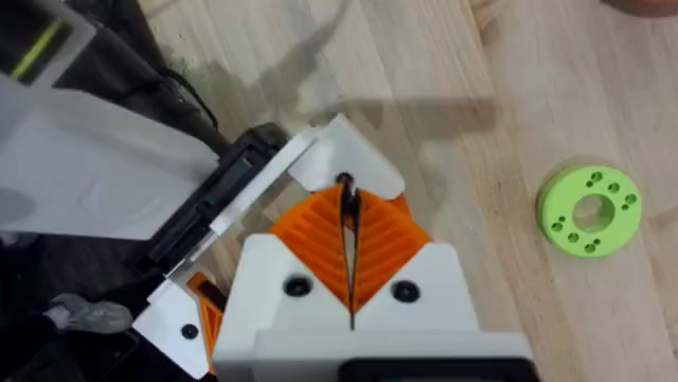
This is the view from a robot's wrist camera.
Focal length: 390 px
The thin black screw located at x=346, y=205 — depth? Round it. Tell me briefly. Close to 8 inches.
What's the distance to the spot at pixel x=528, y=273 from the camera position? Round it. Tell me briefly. Roughly 15 inches.
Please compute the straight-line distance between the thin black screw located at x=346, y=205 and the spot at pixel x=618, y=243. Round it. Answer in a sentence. They're about 12 inches apart.
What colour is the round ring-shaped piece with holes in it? It is bright lime green.
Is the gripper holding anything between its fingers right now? No, it's empty.
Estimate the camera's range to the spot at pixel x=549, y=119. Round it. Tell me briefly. About 14 inches from the camera.
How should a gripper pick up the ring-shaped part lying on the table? Open the fingers, line them up on opposite sides of its outer rim, and close gently before lifting straight up.
